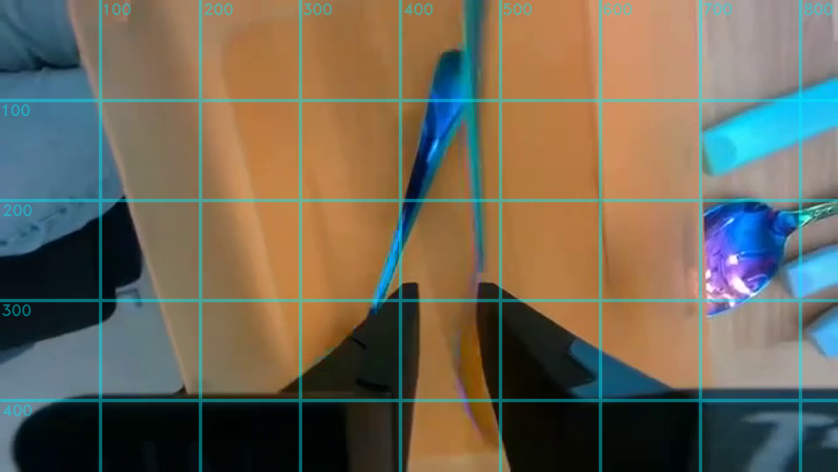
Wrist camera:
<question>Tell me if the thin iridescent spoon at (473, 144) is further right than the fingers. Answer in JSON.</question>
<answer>{"answer": true}</answer>
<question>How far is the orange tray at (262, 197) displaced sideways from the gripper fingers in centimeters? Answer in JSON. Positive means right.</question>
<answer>{"right_cm": -8.8}</answer>
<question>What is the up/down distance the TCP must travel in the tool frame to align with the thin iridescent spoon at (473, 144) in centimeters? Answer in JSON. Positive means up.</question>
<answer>{"up_cm": 2.6}</answer>
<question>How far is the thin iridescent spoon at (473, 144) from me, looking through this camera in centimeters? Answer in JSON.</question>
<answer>{"answer_cm": 19.0}</answer>
